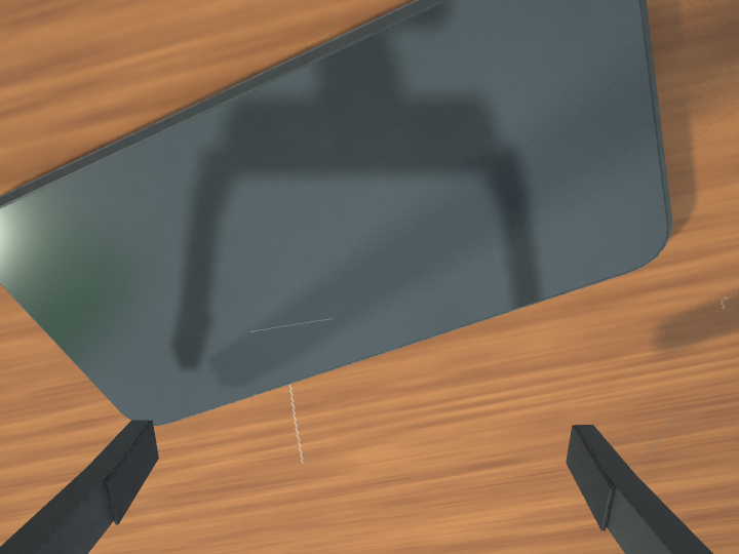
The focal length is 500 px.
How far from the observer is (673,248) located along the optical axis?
4.93 inches

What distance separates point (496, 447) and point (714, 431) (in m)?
0.069

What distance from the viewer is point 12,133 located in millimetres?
110

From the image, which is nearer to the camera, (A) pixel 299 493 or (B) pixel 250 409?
(B) pixel 250 409

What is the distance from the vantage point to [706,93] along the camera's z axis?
10.6 centimetres

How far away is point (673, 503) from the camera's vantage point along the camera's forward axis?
0.583 ft

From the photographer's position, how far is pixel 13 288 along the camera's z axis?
4.77 inches

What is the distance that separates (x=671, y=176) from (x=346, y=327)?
0.280 ft

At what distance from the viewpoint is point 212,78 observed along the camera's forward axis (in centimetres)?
10.4

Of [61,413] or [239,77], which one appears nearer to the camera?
[239,77]

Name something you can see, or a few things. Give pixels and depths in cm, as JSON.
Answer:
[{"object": "phone", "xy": [350, 202], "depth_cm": 11.0}]

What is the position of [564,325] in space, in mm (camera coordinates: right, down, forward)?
(54, 14, 137)

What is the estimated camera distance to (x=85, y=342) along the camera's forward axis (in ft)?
0.425

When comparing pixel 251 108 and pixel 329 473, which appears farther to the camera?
pixel 329 473

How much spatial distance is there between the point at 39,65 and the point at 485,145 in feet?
0.309

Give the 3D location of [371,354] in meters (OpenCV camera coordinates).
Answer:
(0.000, 0.021, 0.132)

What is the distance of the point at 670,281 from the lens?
130 mm
